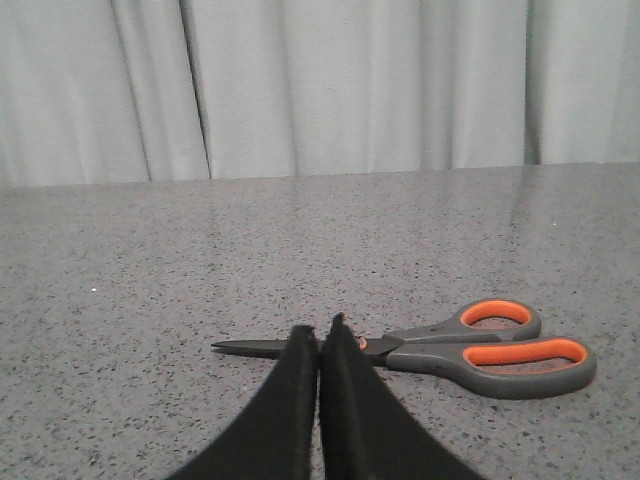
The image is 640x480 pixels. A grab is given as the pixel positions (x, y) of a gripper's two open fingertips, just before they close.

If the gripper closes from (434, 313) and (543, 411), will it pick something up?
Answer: Yes

